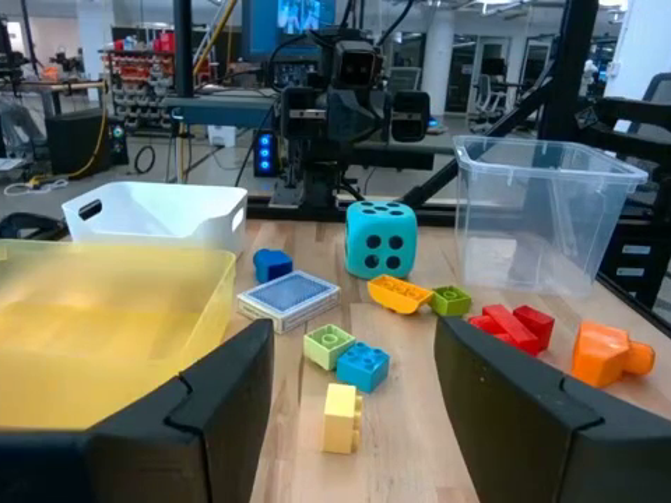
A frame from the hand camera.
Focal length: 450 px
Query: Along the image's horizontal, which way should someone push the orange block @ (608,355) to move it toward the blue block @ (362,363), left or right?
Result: left
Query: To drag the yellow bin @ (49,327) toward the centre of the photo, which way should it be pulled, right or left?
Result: right
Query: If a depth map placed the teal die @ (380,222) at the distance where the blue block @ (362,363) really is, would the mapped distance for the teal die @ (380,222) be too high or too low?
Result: too low
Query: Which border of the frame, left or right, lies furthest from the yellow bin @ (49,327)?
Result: right
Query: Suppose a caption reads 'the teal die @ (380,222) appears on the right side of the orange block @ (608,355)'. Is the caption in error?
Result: yes
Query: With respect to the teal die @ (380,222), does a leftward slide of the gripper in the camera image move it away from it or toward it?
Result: away from it
